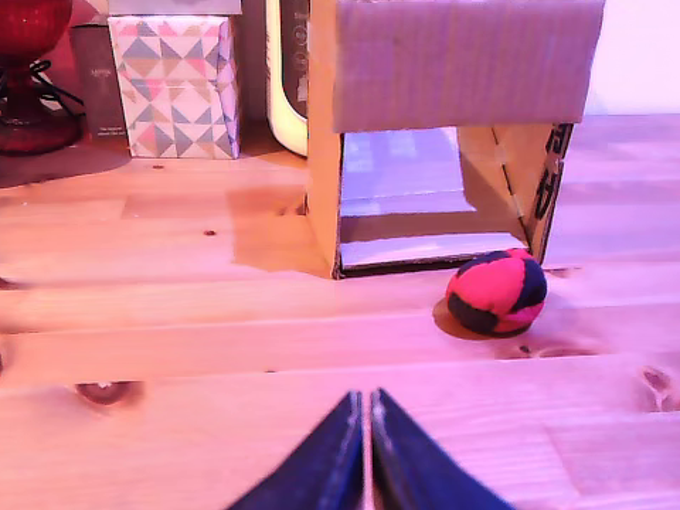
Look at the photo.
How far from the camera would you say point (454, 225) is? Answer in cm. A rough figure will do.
It's 44 centimetres away.
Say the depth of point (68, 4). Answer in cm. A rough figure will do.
That's 56 centimetres.
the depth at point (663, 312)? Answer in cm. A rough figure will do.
Roughly 39 centimetres.
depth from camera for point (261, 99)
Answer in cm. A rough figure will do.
Estimated at 66 centimetres.
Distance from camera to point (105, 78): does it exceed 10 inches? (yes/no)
Yes.
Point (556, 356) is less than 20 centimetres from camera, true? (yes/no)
No.
